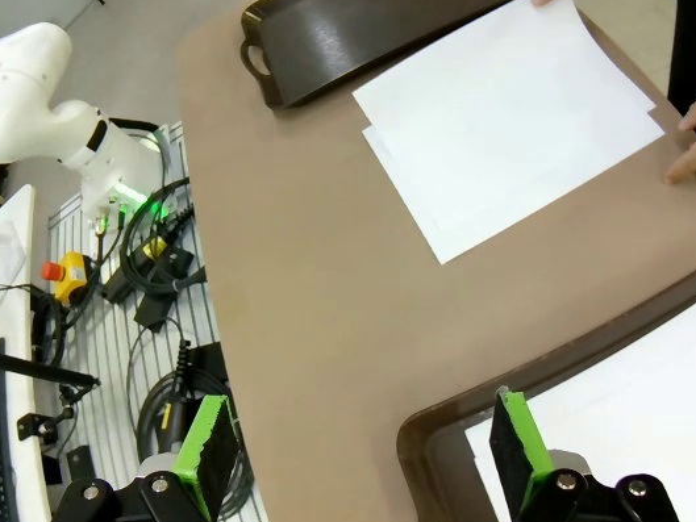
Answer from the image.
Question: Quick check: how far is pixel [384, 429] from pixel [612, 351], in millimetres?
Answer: 227

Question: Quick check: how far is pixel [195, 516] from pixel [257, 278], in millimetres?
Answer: 478

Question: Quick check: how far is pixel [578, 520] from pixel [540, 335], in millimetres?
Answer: 360

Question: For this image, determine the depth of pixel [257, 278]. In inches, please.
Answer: 21.8

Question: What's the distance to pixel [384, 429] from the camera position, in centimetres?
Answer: 43.7

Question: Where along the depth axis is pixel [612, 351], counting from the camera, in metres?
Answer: 0.379

